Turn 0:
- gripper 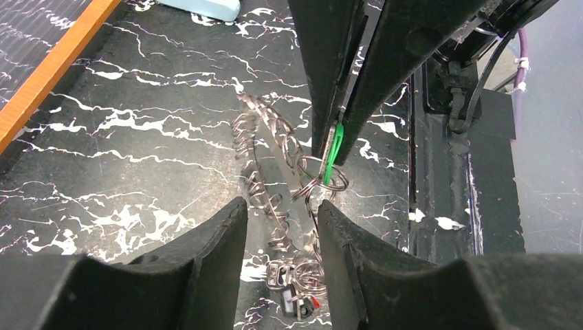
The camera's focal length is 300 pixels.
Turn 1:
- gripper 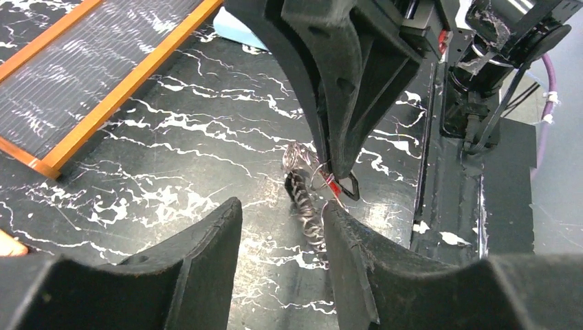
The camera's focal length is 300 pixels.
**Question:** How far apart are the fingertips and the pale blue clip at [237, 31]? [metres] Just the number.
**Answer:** 0.364

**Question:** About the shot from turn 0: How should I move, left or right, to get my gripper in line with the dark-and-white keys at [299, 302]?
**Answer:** right

